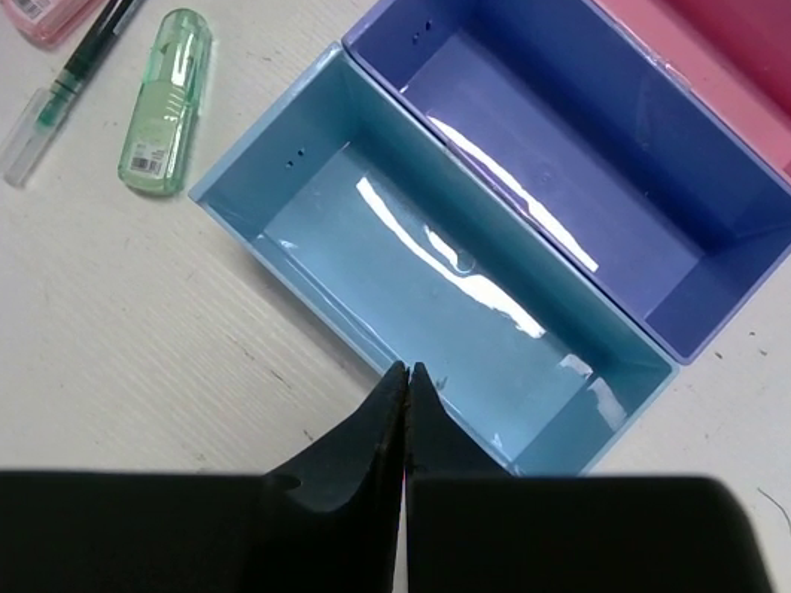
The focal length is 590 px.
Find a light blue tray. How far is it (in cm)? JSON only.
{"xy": [344, 197], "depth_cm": 27.1}
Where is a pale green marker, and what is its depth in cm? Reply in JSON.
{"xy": [152, 167], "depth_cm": 26.0}
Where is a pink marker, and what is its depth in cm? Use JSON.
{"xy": [49, 0], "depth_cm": 25.9}
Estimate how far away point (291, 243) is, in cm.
27.1
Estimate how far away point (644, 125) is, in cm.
24.0
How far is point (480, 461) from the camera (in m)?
0.087
